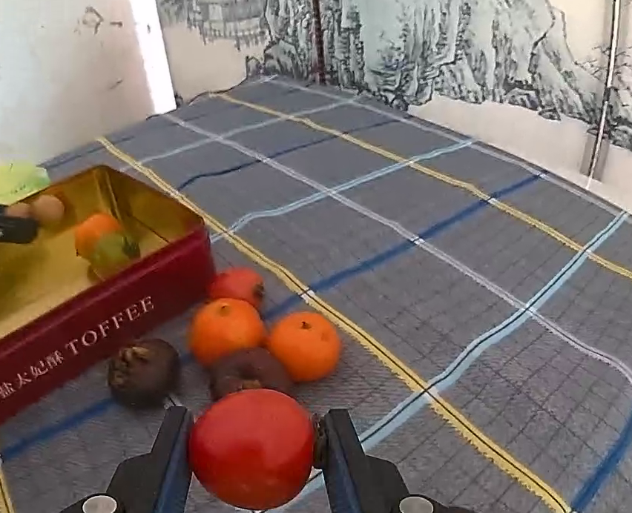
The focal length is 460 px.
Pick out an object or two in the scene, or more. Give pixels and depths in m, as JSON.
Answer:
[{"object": "tin", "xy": [75, 347], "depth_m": 0.232}, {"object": "red fruit", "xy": [237, 287], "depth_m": 0.268}, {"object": "blue checked cloth", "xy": [512, 317], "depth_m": 0.279}, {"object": "red tomato", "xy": [251, 448], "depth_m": 0.100}]

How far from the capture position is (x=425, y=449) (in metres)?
0.20

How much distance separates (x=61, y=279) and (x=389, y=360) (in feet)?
0.83

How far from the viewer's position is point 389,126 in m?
0.57

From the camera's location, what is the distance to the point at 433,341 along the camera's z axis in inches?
10.32

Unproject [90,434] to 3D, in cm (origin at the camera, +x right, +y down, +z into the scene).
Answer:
(-11.8, 9.3, 20.8)

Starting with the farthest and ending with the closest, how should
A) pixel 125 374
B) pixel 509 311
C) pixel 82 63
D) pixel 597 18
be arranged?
pixel 82 63 > pixel 597 18 > pixel 509 311 > pixel 125 374

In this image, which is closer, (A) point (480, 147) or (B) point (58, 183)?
(B) point (58, 183)

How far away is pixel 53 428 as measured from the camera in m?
0.21

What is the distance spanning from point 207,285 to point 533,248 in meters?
0.26

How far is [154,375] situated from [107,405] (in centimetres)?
3.9

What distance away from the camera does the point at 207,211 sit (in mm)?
392

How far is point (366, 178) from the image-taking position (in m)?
0.44

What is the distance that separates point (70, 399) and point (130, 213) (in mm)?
200

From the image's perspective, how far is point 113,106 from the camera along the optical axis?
108.4cm

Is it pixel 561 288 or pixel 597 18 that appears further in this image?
pixel 597 18

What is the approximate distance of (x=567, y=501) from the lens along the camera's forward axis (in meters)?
0.17

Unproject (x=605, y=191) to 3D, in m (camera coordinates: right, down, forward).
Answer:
(0.336, -0.081, 0.448)
